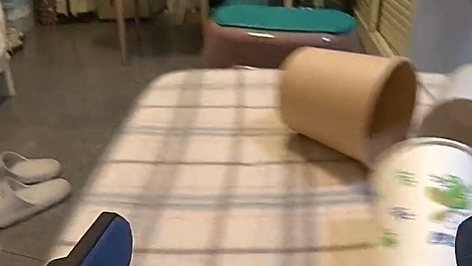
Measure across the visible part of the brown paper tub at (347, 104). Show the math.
Physical size ≈ 7.5 cm
Edge pixels: (340, 154), (352, 53)
Size in the image = √((352 − 340)² + (154 − 53)²) = 102 px
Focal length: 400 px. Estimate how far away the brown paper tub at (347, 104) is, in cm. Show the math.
Depth = focal length × physical size / size in the image = 400 × 7.5 / 102 = 29.4 cm
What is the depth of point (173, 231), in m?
0.232
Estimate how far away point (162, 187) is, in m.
0.269
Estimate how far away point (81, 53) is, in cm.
192.9
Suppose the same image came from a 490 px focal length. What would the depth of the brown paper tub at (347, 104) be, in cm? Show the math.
Depth = focal length × physical size / size in the image = 490 × 7.5 / 102 = 36.0 cm
